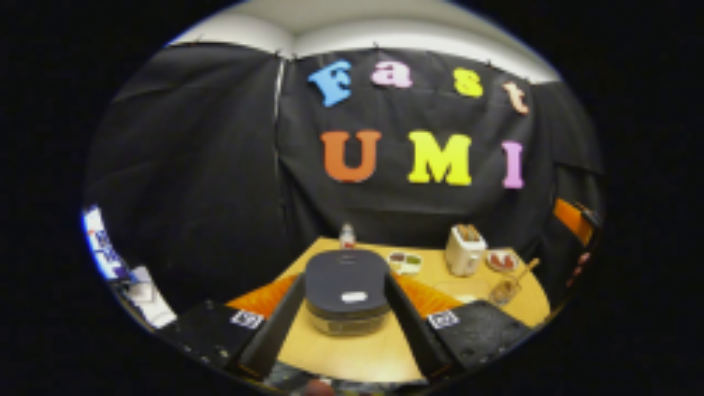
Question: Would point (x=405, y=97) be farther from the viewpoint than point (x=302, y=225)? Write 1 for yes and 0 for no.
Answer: 0

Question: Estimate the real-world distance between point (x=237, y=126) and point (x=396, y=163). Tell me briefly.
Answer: Best guess: 84.7 centimetres.

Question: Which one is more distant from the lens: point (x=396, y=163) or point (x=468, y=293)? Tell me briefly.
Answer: I'd go with point (x=396, y=163).

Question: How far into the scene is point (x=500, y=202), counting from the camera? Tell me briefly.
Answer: 68.1 centimetres or so.

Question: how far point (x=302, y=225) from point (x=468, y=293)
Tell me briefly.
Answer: The distance is about 97.2 centimetres.

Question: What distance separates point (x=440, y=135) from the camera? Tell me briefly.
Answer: 75.3 centimetres.

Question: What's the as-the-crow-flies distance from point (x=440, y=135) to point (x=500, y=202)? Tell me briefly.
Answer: It comes to 51.5 centimetres.

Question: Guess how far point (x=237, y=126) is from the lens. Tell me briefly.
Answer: Maybe 66.9 centimetres.

